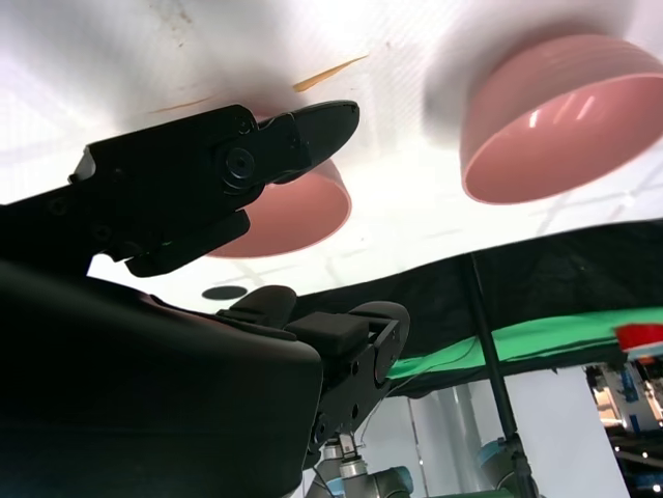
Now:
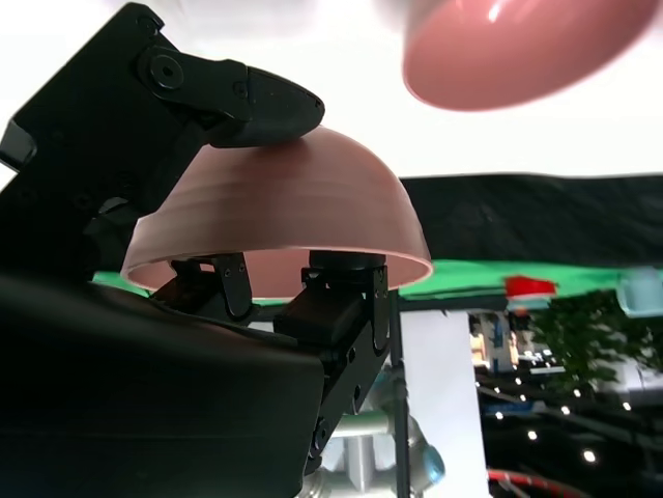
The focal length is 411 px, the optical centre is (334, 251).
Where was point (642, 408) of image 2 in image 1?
out of view
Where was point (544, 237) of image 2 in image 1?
[649, 279]
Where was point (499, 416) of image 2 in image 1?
[657, 489]
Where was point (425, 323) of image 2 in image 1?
[535, 384]
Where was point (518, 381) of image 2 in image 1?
out of view
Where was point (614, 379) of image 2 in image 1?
out of view
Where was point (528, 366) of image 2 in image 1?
out of view
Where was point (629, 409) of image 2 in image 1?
out of view
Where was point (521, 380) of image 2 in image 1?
out of view
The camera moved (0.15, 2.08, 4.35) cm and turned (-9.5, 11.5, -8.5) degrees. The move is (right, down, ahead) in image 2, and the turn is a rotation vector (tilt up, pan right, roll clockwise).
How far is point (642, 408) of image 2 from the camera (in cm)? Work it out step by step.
In image 1: out of view, so can't triangulate
Estimated depth ~ 412.6 cm
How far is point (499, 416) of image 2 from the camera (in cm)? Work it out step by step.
In image 1: (657, 489)
Lens distortion: small
Without the rotation = (657, 489) rotated by (9.5, -11.5, 8.5) degrees = (497, 416)
Disparity in x = 497 - 499 = -2 px, too small to triangulate
Estimated depth ~ 467.0 cm
